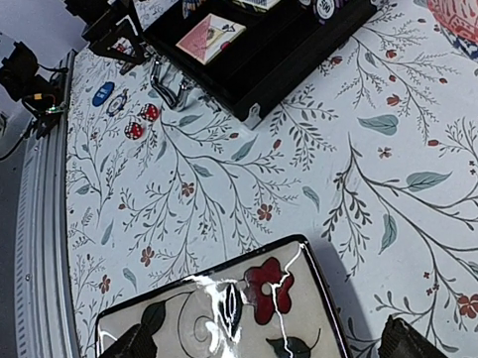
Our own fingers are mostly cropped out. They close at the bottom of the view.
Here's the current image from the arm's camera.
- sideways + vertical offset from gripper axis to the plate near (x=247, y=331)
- You'd move 1.2 centimeters left and 10.2 centimeters down.
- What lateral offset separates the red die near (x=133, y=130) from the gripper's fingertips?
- That's 16.4 centimeters left.
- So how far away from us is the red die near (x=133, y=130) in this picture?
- Roughly 40.3 centimeters.
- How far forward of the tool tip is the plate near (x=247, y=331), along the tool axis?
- 8.2 centimeters in the pointing direction.
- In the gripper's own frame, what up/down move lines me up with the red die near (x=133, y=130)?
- Move 4.0 centimeters down.
